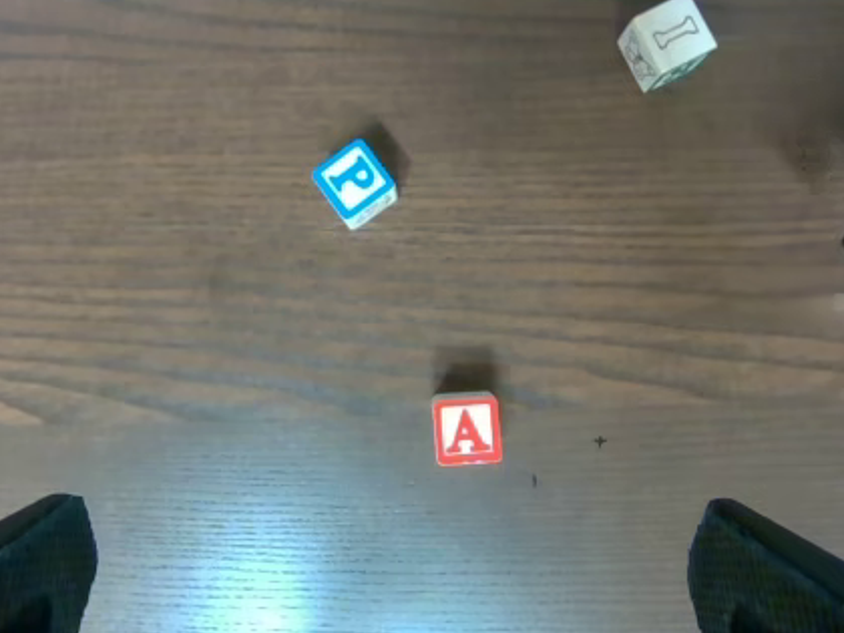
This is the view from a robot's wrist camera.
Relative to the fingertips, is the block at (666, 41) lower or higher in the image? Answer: Higher
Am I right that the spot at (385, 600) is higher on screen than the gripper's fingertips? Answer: No
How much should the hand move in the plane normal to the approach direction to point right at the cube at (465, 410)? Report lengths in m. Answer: Right 0.04 m, then down 0.10 m
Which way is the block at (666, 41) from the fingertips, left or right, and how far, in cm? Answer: Right 13 cm
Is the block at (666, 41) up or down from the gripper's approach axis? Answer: Up
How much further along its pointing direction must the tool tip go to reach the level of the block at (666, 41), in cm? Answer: 25 cm
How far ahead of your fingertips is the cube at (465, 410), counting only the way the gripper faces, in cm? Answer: 18 cm
